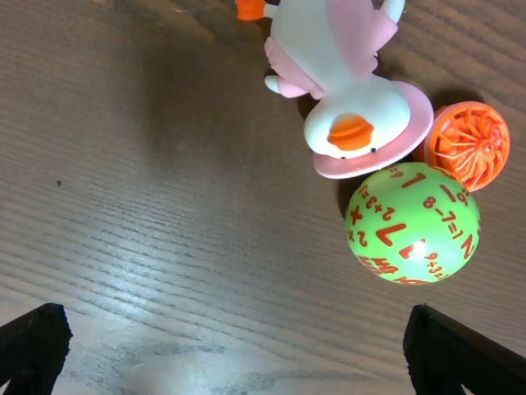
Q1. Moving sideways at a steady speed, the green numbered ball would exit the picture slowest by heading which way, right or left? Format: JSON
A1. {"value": "left"}

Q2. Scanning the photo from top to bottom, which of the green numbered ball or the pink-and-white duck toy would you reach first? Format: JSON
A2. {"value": "the pink-and-white duck toy"}

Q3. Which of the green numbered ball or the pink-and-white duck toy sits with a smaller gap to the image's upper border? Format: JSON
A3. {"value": "the pink-and-white duck toy"}

